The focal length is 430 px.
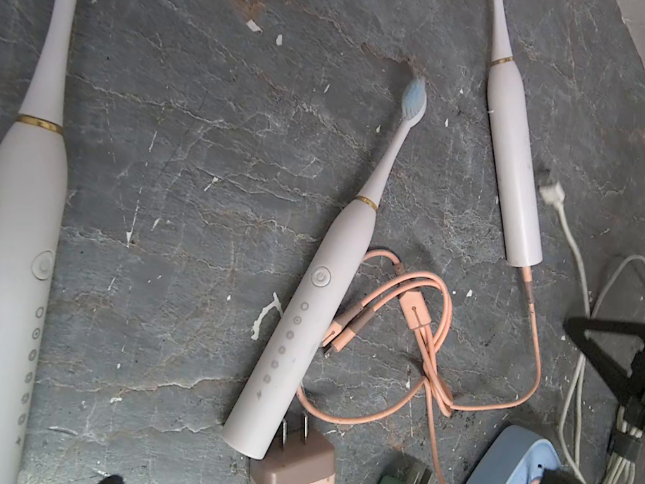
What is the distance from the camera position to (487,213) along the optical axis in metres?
0.313

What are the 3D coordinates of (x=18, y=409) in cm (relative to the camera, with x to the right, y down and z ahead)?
(-11.2, 5.9, 15.9)

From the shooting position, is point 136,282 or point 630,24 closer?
point 136,282

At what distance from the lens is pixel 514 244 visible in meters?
0.311

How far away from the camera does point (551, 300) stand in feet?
1.189

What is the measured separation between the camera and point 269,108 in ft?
0.733

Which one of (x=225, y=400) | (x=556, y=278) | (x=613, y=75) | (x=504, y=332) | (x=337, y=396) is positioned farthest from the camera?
(x=613, y=75)

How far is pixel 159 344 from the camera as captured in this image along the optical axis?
7.93 inches

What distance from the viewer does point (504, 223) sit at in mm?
313

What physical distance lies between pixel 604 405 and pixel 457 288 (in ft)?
0.860

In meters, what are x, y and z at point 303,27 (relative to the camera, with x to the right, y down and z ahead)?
(-0.009, -0.105, 0.230)

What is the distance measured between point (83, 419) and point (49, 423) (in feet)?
0.042

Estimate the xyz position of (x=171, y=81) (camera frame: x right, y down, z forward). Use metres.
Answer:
(-0.068, -0.067, 0.199)

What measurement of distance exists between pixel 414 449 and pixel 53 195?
256 millimetres

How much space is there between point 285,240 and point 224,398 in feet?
0.275

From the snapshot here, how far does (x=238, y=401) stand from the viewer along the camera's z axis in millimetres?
211

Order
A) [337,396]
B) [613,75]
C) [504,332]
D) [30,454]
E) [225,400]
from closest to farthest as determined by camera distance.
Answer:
[30,454], [225,400], [337,396], [504,332], [613,75]

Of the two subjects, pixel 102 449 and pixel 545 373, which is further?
pixel 545 373

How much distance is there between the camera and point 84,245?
0.606 feet

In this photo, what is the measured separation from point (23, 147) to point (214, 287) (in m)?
0.093

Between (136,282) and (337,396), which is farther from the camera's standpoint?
(337,396)

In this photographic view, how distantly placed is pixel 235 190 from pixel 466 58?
18.7cm

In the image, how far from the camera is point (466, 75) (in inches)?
11.60
